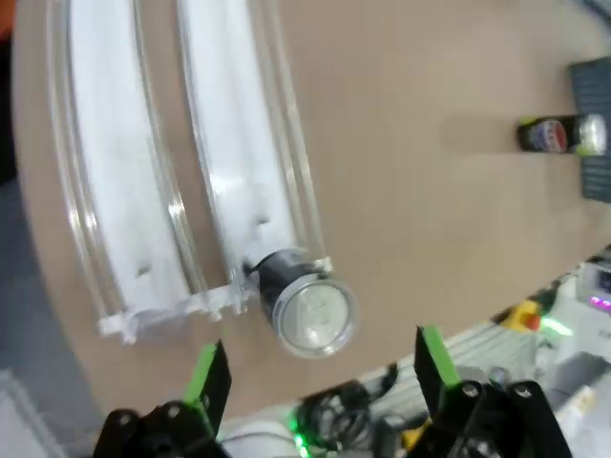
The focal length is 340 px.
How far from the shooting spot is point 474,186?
0.433 m

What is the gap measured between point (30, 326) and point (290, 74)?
1.411 metres

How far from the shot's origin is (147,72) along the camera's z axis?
27.1 cm

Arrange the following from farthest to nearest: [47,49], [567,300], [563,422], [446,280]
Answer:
[563,422] > [567,300] > [446,280] > [47,49]

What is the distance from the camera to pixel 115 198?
0.283m

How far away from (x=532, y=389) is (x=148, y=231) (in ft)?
1.030

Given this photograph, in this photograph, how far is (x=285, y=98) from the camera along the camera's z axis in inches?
12.80

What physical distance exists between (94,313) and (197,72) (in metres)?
0.259

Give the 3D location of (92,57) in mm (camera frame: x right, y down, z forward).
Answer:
(-209, -180, 245)

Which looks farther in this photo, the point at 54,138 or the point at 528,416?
the point at 54,138

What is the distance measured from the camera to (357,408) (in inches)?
22.47

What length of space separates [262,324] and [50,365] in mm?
1328

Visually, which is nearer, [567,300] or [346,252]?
[346,252]

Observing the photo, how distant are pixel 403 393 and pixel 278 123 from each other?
0.575 m

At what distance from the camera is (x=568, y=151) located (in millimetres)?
387

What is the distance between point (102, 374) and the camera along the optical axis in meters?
0.311

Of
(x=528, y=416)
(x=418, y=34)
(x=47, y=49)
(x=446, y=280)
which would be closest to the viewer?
(x=528, y=416)

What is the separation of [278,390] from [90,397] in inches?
50.37

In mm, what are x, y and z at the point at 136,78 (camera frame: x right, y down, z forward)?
(-165, -157, 267)

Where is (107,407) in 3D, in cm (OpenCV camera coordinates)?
(-23.7, 18.6, 31.9)

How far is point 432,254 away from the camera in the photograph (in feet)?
1.398

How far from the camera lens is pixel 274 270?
243 millimetres

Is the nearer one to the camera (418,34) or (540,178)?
(418,34)
